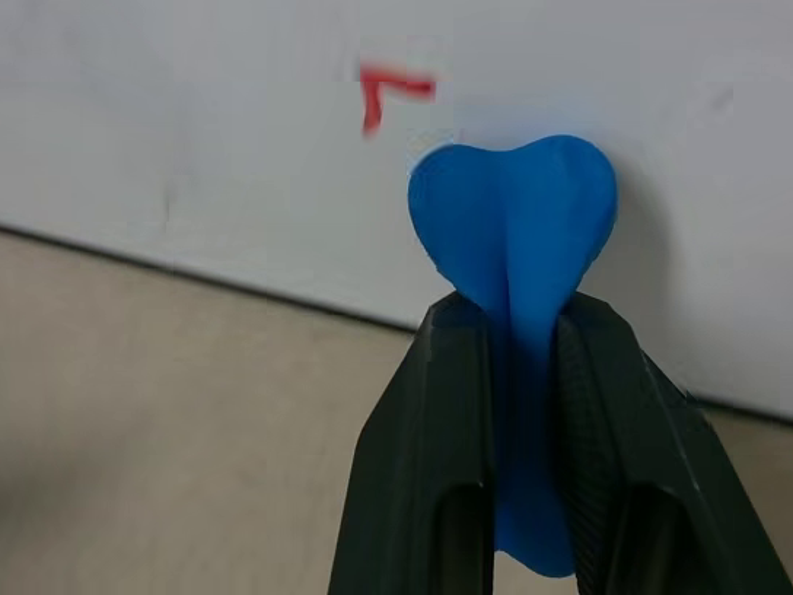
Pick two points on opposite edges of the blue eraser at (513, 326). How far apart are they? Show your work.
Actual size ≈ 6.4 cm
Edges: (513, 149), (513, 554)
Apparent size = 554 − 149 = 405 px
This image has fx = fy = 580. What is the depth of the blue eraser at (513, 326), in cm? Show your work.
Distance = focal length × actual size ÷ apparent size = 580 × 6.4 ÷ 405 = 9.2 cm
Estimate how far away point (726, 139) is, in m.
0.093
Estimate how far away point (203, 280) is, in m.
0.166
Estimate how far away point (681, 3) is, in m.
0.081
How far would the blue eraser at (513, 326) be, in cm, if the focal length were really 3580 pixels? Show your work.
Distance = focal length × actual size ÷ apparent size = 3580 × 6.4 ÷ 405 = 56.6 cm
